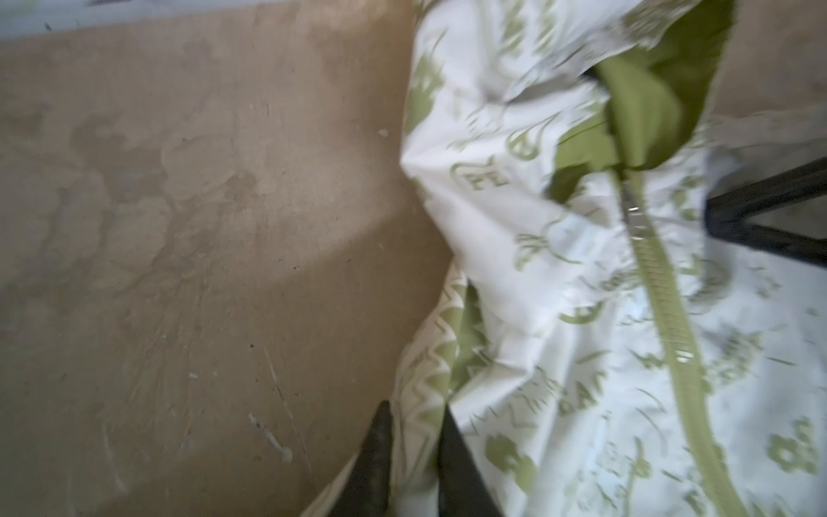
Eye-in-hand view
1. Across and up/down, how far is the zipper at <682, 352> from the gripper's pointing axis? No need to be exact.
right 14cm, down 2cm
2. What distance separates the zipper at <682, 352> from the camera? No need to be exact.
15cm
